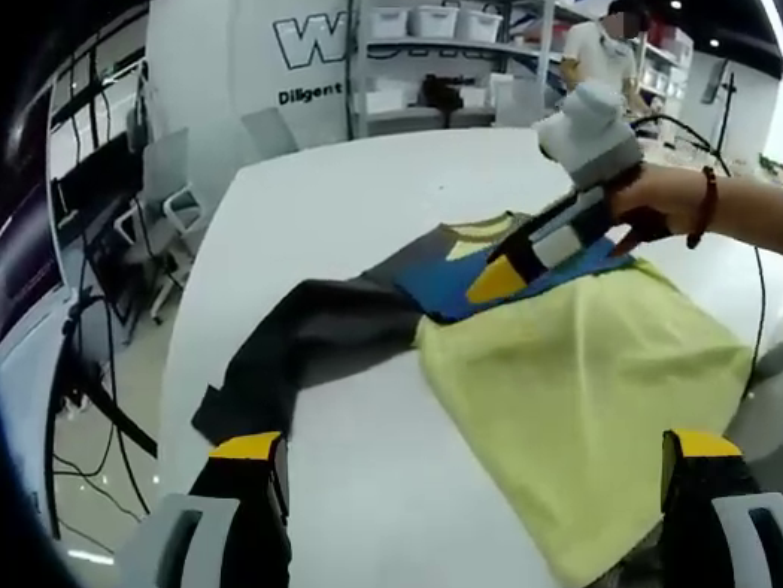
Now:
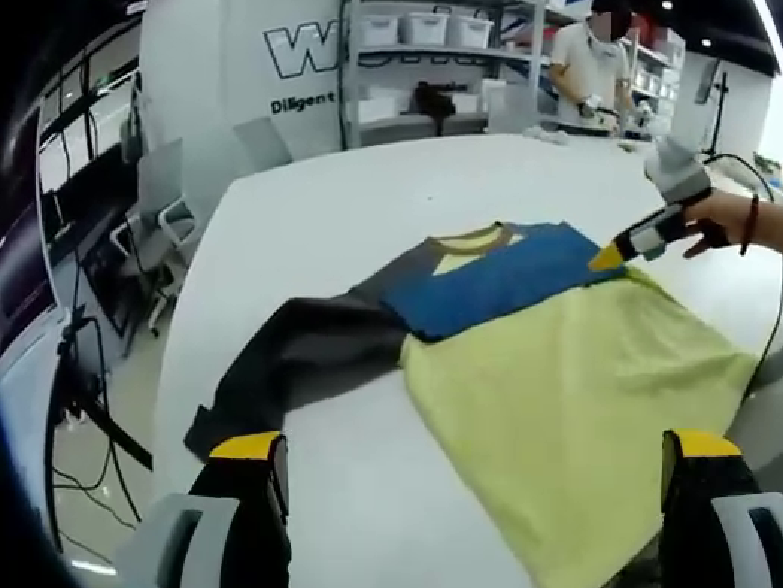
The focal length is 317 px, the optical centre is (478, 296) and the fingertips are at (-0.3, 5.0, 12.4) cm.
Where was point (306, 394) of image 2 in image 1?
[320, 373]
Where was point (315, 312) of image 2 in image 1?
[330, 293]
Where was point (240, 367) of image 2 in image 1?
[252, 347]
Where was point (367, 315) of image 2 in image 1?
[381, 297]
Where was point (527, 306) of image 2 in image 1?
[539, 292]
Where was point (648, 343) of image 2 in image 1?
[655, 332]
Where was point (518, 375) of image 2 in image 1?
[531, 358]
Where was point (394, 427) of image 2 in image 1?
[409, 407]
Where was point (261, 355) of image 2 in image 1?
[275, 335]
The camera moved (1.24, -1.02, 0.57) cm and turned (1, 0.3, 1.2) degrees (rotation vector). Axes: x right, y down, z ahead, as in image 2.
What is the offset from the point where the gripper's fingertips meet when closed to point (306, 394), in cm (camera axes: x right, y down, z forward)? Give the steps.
In image 1: (320, 373)
Lens distortion: too large to triangulate
Depth ≈ 24.6 cm
Right of the camera ≈ -15.6 cm
Down from the camera ≈ 8.8 cm
From the fingertips = (right, down, depth) - fingertips = (-15.6, 8.8, 24.6) - (-0.3, 5.0, 12.4) = (-15.3, 3.8, 12.2) cm
Between the fingers? no
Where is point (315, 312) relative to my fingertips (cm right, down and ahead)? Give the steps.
In image 1: (330, 293)
Lens distortion: too large to triangulate
Depth ≈ 29.2 cm
Right of the camera ≈ -16.6 cm
Down from the camera ≈ 1.6 cm
From the fingertips = (right, down, depth) - fingertips = (-16.6, 1.6, 29.2) - (-0.3, 5.0, 12.4) = (-16.3, -3.4, 16.8) cm
Between the fingers? no
